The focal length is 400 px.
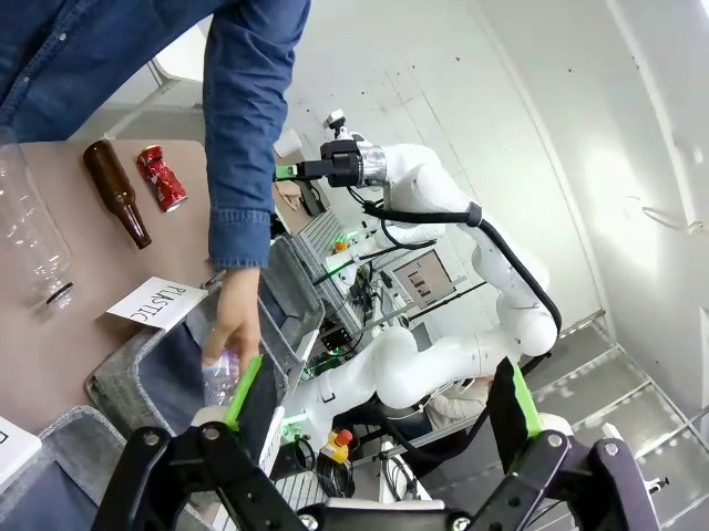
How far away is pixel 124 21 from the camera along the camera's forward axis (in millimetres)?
372

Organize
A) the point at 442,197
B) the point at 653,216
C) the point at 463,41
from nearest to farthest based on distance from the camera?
the point at 442,197 < the point at 653,216 < the point at 463,41

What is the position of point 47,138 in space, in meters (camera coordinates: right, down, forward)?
(-0.485, -0.220, 0.498)

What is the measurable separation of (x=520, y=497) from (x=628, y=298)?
3.606m

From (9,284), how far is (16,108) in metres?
0.254

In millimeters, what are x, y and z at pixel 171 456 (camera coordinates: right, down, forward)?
(-47, 49, 94)

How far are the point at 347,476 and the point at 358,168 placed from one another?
0.921m

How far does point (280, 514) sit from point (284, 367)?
2.113 feet

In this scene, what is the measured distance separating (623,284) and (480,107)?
192.5cm

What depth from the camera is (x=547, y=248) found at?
3.341 metres

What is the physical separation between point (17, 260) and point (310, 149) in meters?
3.119

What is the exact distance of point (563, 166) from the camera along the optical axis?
2.980 m

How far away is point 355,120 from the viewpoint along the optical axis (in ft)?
10.472

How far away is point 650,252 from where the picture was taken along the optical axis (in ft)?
7.428

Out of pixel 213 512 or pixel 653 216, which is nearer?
pixel 213 512

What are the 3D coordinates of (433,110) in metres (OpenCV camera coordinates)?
(0.726, -1.356, 3.078)

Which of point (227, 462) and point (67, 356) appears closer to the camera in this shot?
point (227, 462)

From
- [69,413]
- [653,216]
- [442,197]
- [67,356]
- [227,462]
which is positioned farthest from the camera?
[653,216]

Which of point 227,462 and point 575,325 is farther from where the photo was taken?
point 575,325

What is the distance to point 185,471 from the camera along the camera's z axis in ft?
0.307

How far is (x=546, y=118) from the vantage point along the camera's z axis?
2.819m

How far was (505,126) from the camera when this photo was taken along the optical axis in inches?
119.56

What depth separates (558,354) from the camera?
356.0cm
